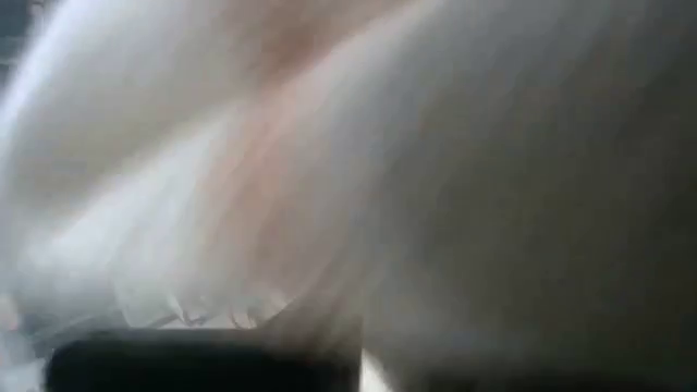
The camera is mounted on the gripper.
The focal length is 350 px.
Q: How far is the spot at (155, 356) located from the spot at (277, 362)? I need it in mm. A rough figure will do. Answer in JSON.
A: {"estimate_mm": 12}
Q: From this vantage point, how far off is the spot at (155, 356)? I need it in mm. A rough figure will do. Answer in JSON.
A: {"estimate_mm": 36}
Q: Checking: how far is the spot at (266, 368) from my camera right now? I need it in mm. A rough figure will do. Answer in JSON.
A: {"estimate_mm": 36}
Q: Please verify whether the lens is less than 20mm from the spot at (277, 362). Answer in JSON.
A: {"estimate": false}
